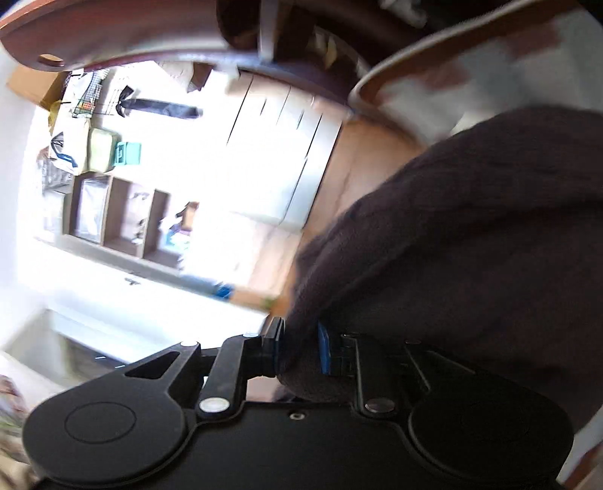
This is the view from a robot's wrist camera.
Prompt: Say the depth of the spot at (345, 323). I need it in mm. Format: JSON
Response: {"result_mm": 110}

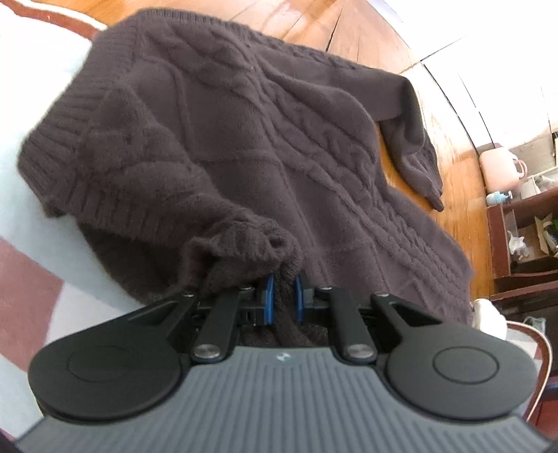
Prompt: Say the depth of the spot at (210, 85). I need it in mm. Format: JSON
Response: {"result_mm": 156}

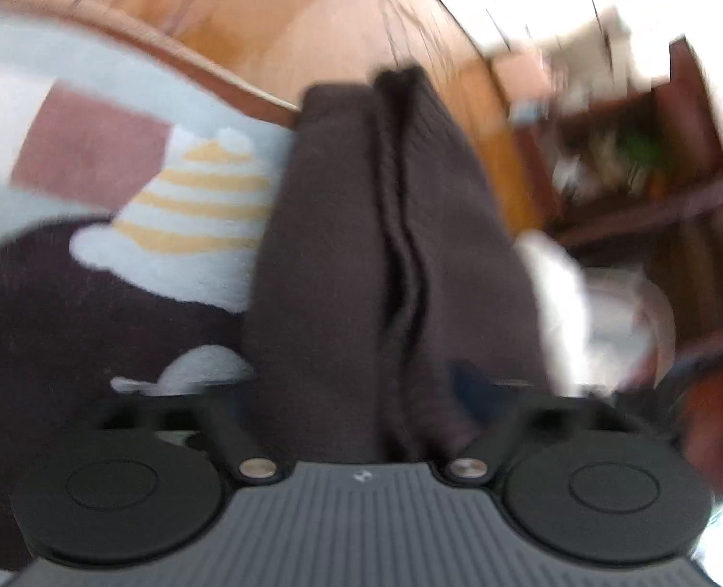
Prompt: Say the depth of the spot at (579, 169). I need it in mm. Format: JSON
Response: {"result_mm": 1085}

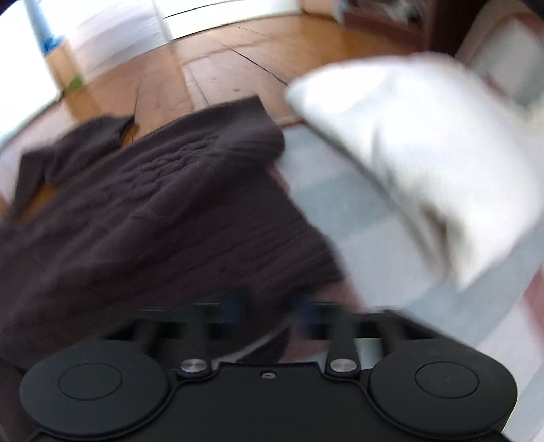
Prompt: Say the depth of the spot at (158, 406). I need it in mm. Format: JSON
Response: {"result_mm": 42}

